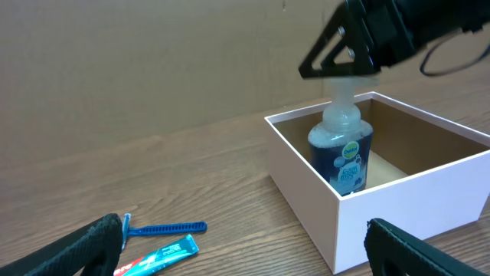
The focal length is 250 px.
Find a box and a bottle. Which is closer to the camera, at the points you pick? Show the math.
Box: pixel (426, 192), depth ≈ 22.0 cm
Bottle: pixel (341, 136), depth ≈ 28.2 cm
Comparison: 22.0 < 28.2
Closer to the camera: box
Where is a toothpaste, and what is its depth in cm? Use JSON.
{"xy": [161, 259], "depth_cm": 27.8}
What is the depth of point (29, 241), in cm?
34.6
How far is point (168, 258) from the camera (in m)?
0.278
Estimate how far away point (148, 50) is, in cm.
51.8
